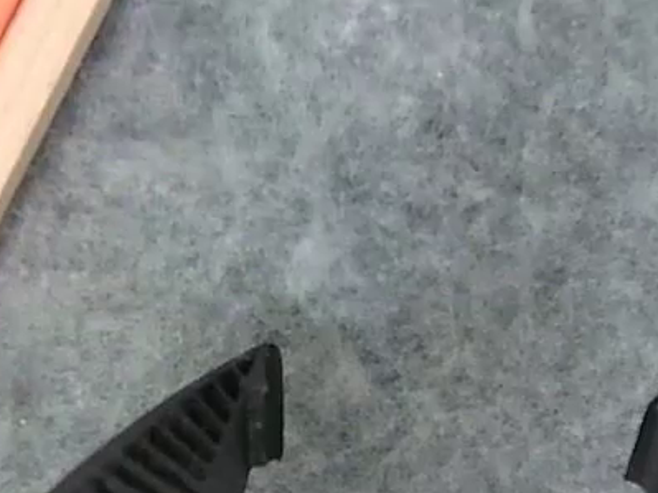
Question: quick q: the spot at pixel [305, 248] under 19 cm from the cam?
Answer: Yes

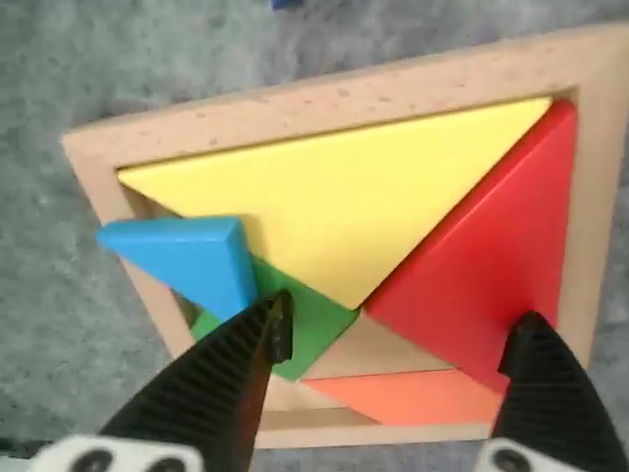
Question: quick q: the spot at pixel [543, 454] under 5 cm from the cam?
Answer: No

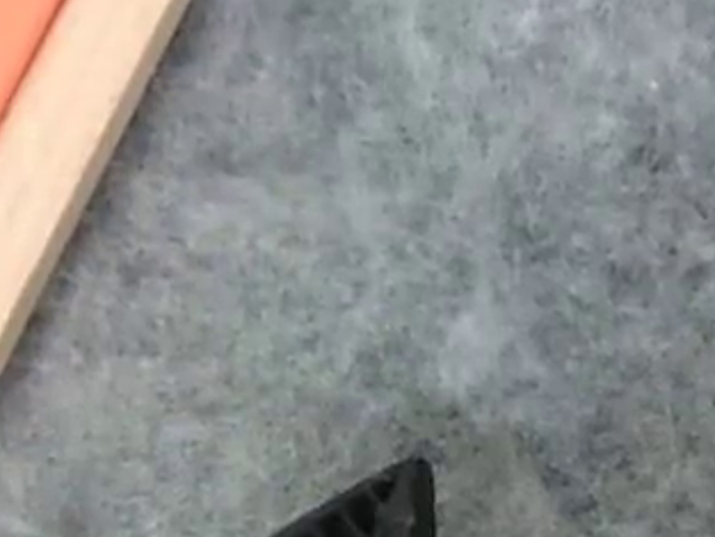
Question: quick q: the spot at pixel [535, 419] under 20 cm from the cam?
Answer: Yes

